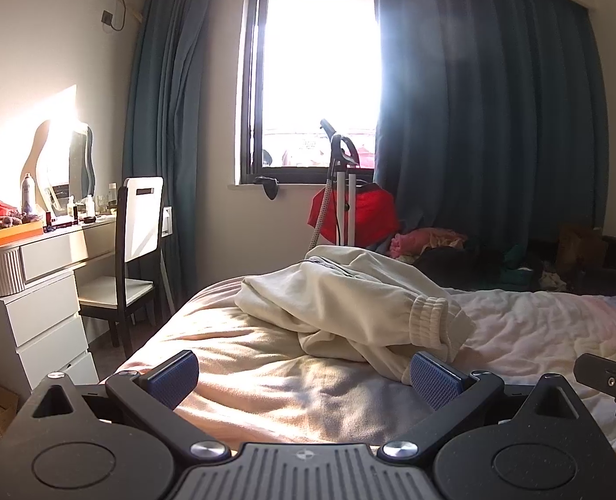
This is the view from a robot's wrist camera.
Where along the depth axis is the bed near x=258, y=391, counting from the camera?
Approximately 1.3 feet
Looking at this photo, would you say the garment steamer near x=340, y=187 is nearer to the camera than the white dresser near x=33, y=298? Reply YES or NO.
NO
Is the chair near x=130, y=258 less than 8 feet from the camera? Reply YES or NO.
YES
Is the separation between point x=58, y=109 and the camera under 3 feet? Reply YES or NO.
NO
